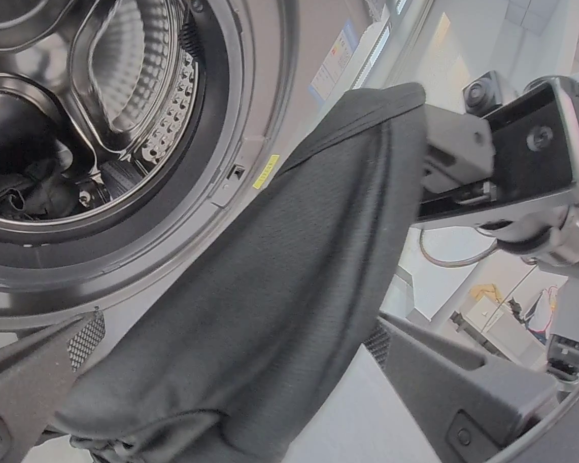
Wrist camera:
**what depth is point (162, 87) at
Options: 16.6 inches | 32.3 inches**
16.6 inches

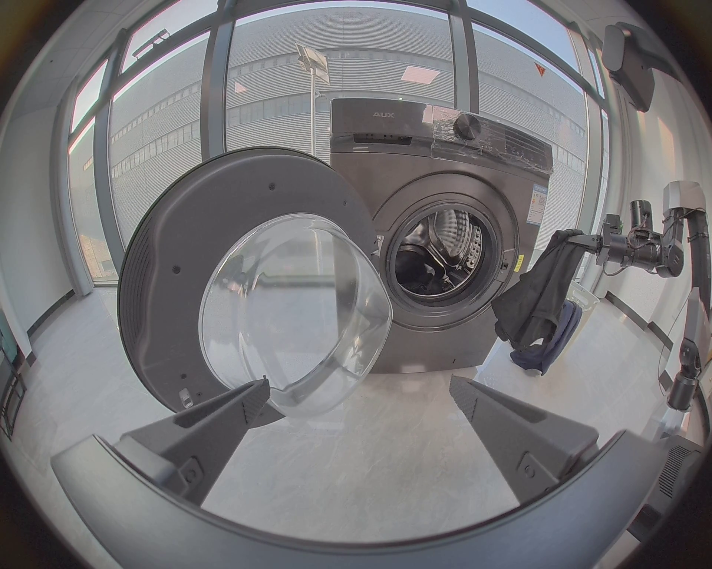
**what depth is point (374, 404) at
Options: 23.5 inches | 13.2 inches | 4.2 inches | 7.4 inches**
23.5 inches

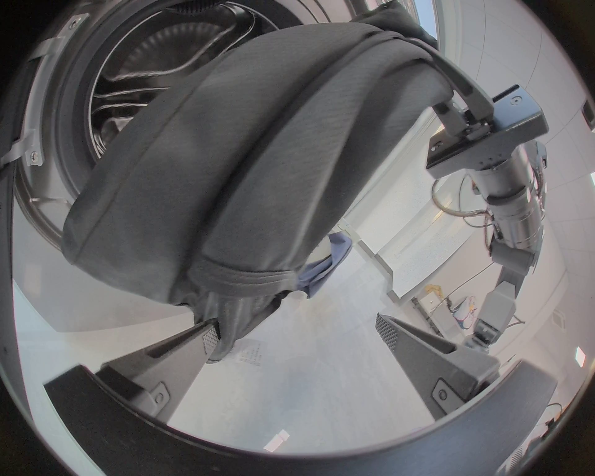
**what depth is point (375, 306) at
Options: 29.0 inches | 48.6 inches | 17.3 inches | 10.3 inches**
48.6 inches

